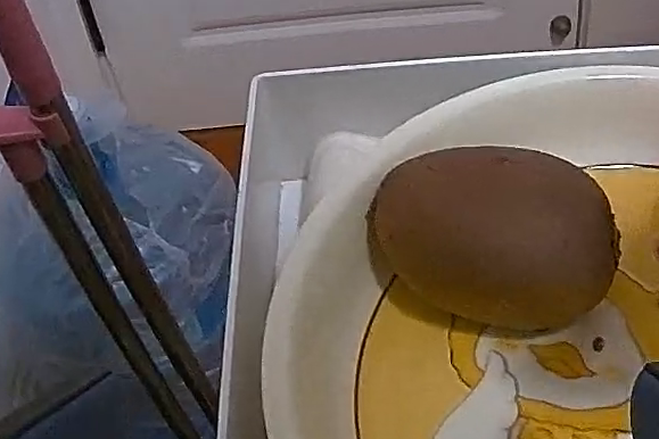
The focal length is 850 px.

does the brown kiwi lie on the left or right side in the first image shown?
right

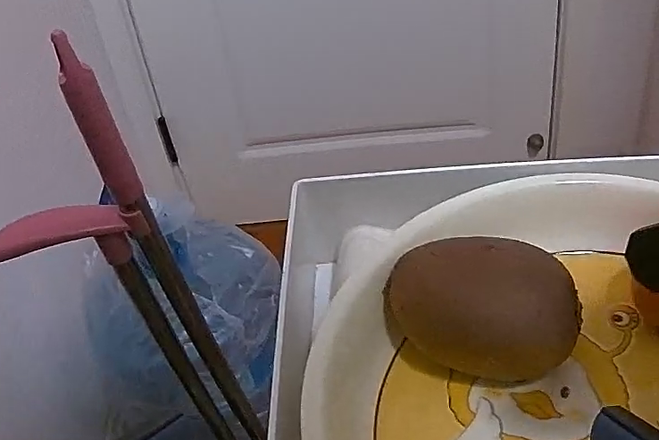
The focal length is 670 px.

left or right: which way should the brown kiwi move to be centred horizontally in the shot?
left

